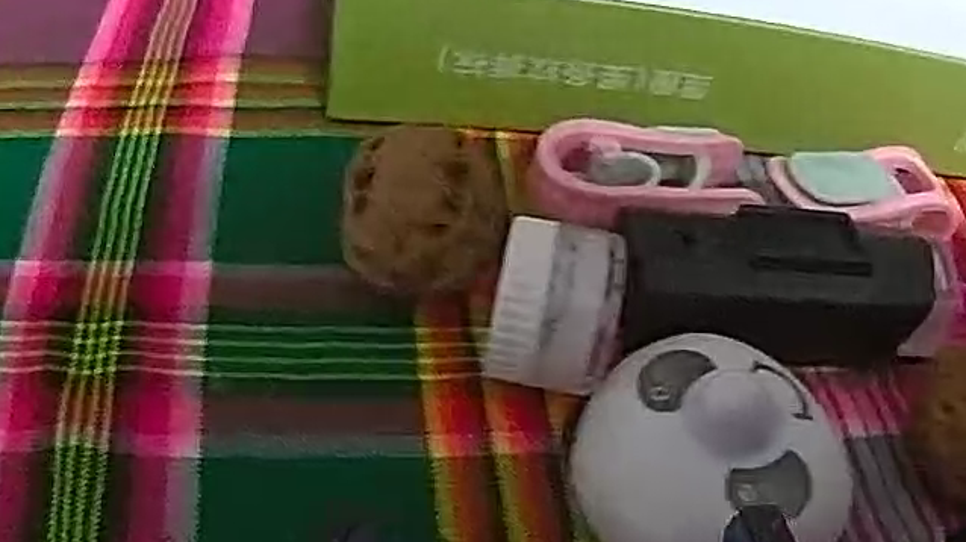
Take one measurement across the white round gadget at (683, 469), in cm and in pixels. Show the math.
Actual span ≈ 4.1 cm
Opposite edges: (576, 507), (830, 418)
Span in pixels = √((830 - 576)² + (507 - 418)²) = 269 px
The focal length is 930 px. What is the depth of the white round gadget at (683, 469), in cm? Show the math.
Depth = focal length × actual span / span in pixels = 930 × 4.1 / 269 = 14.2 cm
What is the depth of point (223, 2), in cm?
21.9
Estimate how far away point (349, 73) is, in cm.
18.2
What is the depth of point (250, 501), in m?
0.134
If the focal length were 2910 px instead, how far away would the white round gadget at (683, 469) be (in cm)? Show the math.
Depth = focal length × actual span / span in pixels = 2910 × 4.1 / 269 = 44.4 cm
